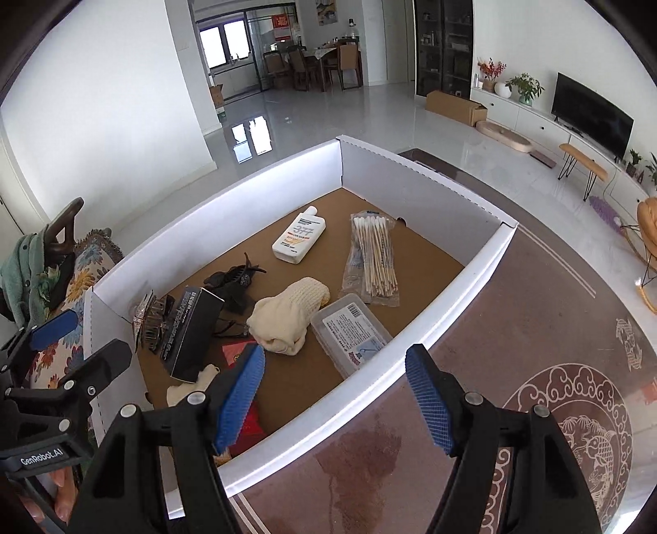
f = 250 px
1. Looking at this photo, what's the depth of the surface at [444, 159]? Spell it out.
One hundred fifty-five centimetres
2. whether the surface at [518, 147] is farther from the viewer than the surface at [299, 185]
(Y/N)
Y
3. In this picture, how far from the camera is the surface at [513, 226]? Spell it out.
Twenty-three centimetres
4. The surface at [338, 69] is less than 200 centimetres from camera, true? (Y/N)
N
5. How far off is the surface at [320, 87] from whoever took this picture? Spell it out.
Three hundred sixteen centimetres
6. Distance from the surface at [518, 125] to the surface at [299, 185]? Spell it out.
Two hundred sixty-nine centimetres
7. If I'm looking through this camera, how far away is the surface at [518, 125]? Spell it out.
One hundred sixty-four centimetres
